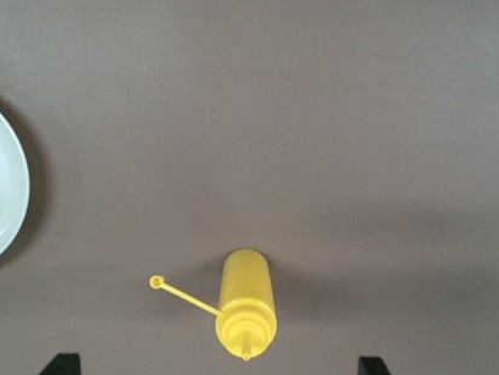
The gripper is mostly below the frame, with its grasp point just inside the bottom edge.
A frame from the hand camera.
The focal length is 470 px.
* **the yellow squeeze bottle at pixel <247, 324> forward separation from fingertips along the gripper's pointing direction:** 0.179 m
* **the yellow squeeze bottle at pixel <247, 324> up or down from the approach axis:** down
